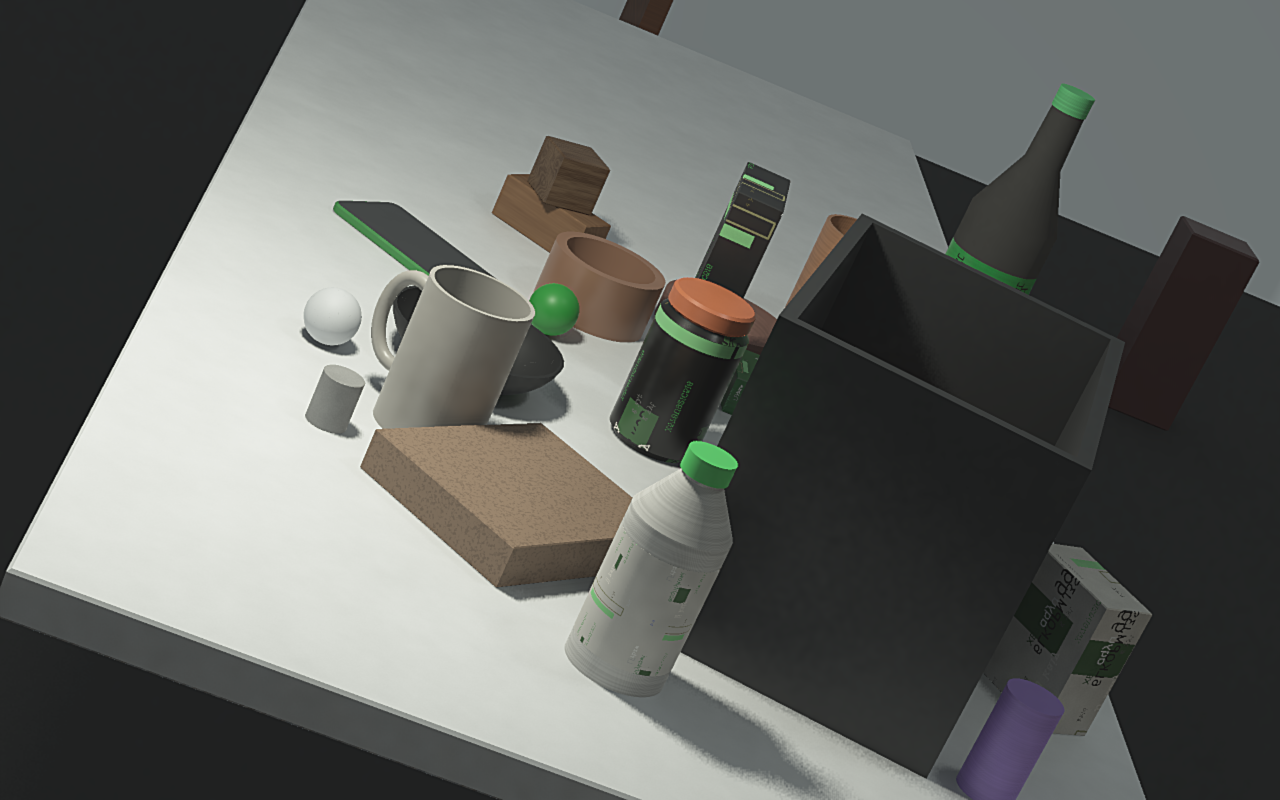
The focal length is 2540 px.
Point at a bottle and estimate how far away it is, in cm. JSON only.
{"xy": [656, 577], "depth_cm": 143.7}
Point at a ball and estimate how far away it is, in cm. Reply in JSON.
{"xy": [332, 316], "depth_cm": 172.4}
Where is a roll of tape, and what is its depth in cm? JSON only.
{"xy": [605, 285], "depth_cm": 196.5}
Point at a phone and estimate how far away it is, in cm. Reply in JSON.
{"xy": [402, 236], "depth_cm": 198.1}
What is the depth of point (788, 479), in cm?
149.9
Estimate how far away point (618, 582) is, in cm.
144.9
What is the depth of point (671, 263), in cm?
222.7
